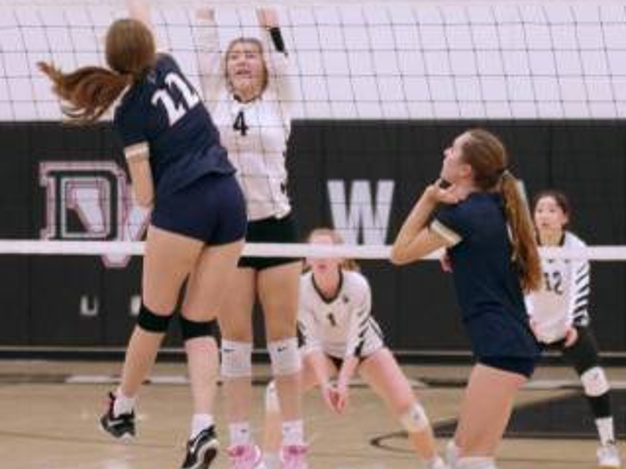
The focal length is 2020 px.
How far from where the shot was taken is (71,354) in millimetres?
20373

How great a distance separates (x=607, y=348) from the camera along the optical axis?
19.4 m

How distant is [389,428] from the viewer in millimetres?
14877

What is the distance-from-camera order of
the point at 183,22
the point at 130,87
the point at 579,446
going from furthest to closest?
the point at 183,22 → the point at 579,446 → the point at 130,87

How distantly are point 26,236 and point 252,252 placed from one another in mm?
10944

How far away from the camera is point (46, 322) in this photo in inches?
801

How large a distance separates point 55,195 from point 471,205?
12150 millimetres

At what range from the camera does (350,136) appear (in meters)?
19.6

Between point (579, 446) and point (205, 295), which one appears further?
point (579, 446)

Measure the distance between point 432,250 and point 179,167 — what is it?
3.66 ft

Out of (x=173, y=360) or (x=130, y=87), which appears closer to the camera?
(x=130, y=87)

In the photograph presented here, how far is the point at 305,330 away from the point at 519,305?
12.2 feet

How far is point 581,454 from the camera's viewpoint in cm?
1320

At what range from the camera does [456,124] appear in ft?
63.8

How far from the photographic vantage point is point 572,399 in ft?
54.9

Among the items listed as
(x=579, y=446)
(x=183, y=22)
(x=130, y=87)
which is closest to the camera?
(x=130, y=87)

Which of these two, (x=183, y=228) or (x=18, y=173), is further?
(x=18, y=173)

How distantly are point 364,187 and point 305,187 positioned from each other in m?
0.58

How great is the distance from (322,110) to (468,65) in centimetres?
148

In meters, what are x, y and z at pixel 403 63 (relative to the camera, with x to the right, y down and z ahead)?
(0.87, -1.65, 19.50)

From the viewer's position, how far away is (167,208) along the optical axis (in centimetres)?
811

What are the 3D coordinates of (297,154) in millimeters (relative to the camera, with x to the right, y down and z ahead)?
(-153, -783, 19628)

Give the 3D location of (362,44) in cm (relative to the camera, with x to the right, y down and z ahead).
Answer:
(47, -184, 1944)
